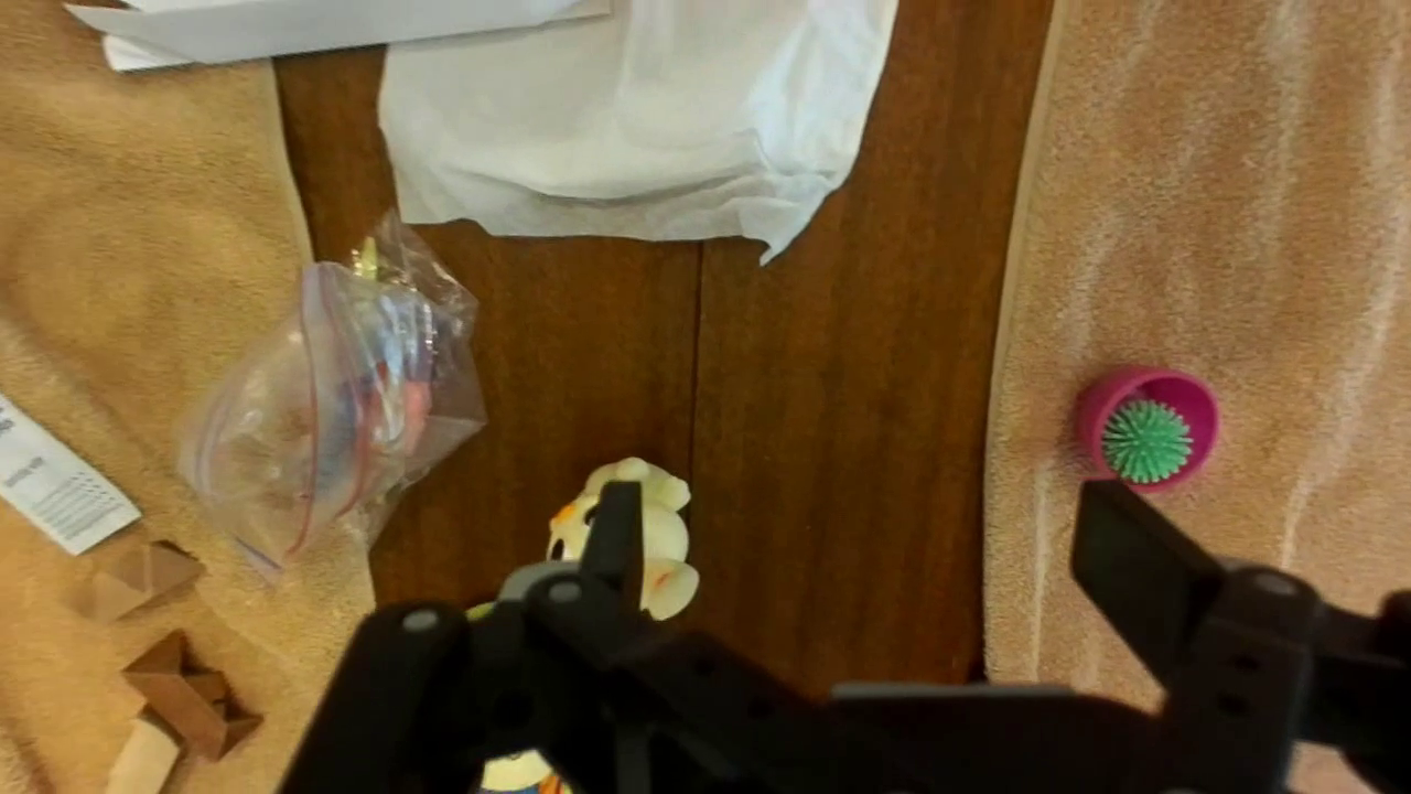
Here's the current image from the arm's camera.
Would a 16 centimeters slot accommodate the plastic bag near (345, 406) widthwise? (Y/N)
Y
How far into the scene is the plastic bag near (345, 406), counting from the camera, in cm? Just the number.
32.2
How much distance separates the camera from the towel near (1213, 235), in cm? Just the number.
36.6
